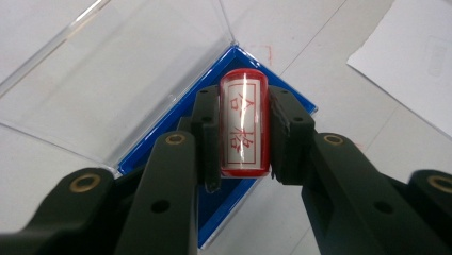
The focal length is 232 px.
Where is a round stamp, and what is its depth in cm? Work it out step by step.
Location: (243, 124)
Opposite edges: (244, 68), (244, 177)
Span in pixels = 177 - 68 = 109 px
Actual span ~ 4.9 cm
Distance = focal length * actual span / span in pixels = 232 * 4.9 / 109 = 10.4 cm
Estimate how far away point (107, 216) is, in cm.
5.9
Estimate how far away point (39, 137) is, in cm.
18.7
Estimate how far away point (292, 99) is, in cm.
10.0
